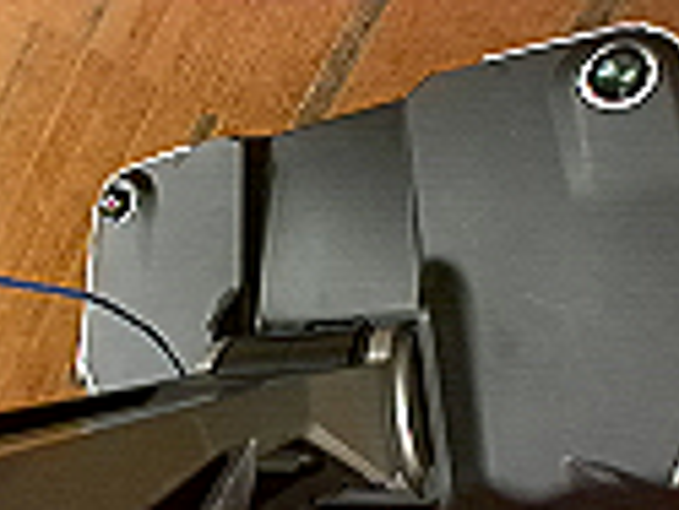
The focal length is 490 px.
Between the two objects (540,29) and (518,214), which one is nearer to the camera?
(518,214)

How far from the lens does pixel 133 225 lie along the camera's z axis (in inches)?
22.78

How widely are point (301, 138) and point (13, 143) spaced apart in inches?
34.72

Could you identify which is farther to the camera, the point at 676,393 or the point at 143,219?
the point at 143,219

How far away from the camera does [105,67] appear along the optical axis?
1003mm

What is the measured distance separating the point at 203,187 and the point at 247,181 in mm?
54

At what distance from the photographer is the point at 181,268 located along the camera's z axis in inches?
21.33

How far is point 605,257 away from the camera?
37.1 centimetres

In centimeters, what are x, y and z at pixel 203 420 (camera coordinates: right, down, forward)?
(-5.3, 6.5, 19.3)

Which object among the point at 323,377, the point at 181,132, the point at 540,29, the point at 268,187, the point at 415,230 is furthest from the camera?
the point at 181,132

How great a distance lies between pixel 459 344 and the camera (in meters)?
0.389

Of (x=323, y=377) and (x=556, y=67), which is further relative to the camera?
(x=556, y=67)

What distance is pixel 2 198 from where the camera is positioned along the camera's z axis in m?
1.084

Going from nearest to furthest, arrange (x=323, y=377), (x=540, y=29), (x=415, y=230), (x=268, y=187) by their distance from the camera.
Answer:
1. (x=323, y=377)
2. (x=415, y=230)
3. (x=268, y=187)
4. (x=540, y=29)

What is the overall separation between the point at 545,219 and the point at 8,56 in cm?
127.5

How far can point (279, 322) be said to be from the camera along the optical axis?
503 millimetres

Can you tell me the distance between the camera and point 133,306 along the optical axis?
0.559 m

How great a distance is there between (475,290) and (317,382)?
176 millimetres

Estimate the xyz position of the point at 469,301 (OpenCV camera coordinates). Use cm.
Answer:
(10.4, 3.7, 39.5)

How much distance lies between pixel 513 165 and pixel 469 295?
0.376 feet

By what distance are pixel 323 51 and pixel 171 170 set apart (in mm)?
369

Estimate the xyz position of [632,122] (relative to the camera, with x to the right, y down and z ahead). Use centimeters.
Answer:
(22.6, -10.3, 37.9)

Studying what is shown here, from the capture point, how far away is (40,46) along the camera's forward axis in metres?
1.095
